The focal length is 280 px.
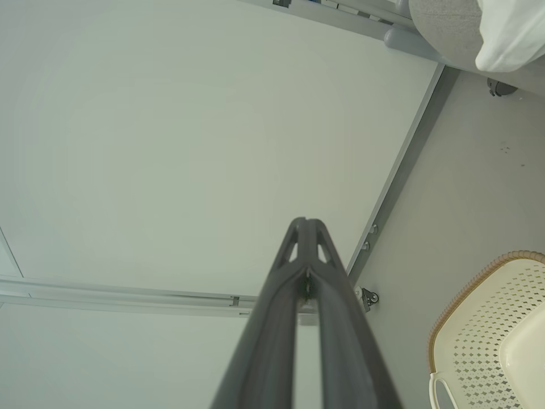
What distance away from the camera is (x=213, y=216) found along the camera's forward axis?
35.85 inches

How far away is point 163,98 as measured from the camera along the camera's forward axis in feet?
2.33

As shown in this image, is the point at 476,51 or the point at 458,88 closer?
the point at 476,51

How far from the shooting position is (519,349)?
17.20 inches

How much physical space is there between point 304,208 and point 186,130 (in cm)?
41.2

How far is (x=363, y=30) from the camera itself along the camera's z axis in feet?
2.04

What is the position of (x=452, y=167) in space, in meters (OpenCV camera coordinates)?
(0.456, -0.094, 0.668)

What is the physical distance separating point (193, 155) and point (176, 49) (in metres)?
0.26

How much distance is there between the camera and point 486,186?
1.833 ft

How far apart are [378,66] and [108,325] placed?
3.711 feet

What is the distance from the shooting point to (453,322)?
450 mm

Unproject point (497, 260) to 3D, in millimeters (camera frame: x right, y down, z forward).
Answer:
(318, 80, 363)

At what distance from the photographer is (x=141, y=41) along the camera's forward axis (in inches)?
25.22

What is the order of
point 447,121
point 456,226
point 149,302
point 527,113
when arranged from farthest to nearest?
point 149,302, point 447,121, point 456,226, point 527,113

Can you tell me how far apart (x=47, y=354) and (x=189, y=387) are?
1.483ft

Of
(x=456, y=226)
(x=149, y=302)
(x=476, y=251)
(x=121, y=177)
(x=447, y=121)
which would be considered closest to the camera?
(x=476, y=251)

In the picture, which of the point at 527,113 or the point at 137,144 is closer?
the point at 527,113

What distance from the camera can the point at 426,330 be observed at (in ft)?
2.27

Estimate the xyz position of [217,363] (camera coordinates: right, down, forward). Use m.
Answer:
(-0.168, 0.494, 0.882)

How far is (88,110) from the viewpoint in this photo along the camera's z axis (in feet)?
2.37

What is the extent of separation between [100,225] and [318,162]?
2.326 ft

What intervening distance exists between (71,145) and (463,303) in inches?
37.83

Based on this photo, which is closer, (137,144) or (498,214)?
(498,214)
